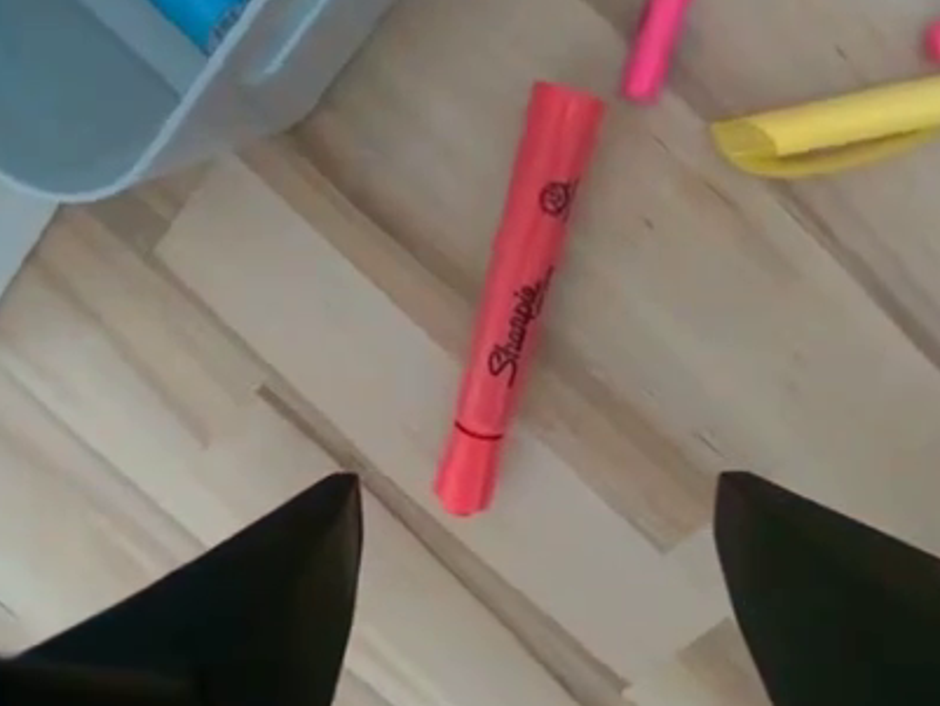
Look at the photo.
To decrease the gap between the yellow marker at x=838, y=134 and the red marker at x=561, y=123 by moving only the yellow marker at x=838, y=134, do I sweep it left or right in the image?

Left

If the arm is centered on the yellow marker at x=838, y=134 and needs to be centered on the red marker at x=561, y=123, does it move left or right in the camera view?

Left

